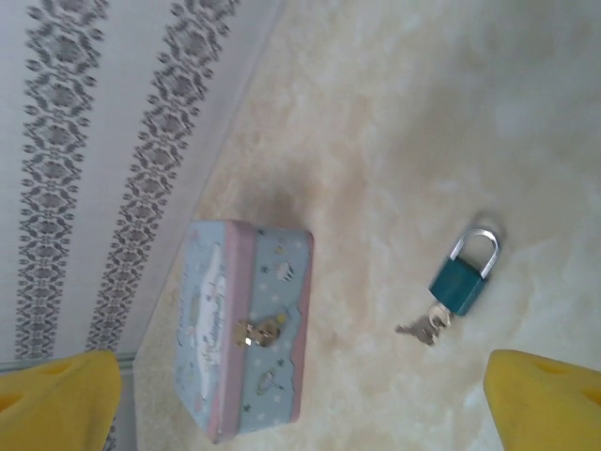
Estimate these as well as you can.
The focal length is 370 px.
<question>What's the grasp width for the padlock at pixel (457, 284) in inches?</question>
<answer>1 in</answer>
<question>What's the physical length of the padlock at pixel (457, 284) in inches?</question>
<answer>2 in</answer>
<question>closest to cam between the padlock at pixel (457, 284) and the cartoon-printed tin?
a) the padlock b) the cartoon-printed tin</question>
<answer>a</answer>
